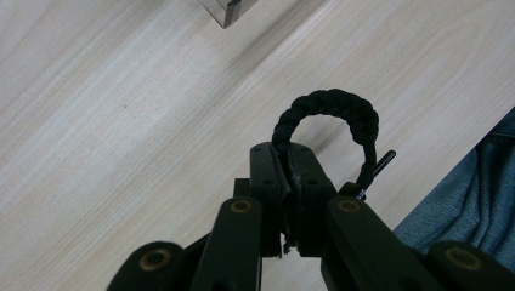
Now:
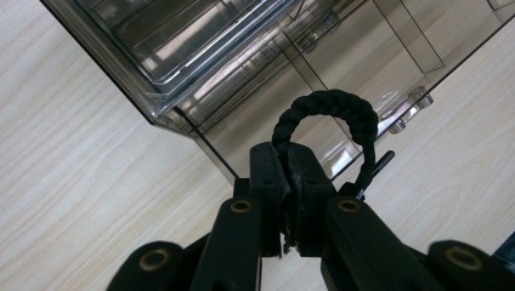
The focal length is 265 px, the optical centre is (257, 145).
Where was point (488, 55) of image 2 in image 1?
out of view
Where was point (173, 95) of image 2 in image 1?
moved
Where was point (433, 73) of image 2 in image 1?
out of view
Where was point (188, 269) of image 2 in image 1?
on the gripper
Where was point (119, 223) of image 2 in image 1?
[53, 68]
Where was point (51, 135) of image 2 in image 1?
out of view
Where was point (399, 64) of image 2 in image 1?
out of view
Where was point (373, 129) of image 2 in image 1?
on the gripper
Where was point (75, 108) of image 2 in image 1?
out of view
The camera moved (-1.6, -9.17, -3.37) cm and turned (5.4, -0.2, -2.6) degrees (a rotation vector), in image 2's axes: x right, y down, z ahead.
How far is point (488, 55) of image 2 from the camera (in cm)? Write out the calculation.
Same point in image 1: out of view, so can't triangulate
Depth ≈ 22.8 cm
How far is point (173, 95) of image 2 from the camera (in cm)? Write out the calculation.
Same point in image 1: it moved, so can't triangulate
Depth ≈ 9.5 cm
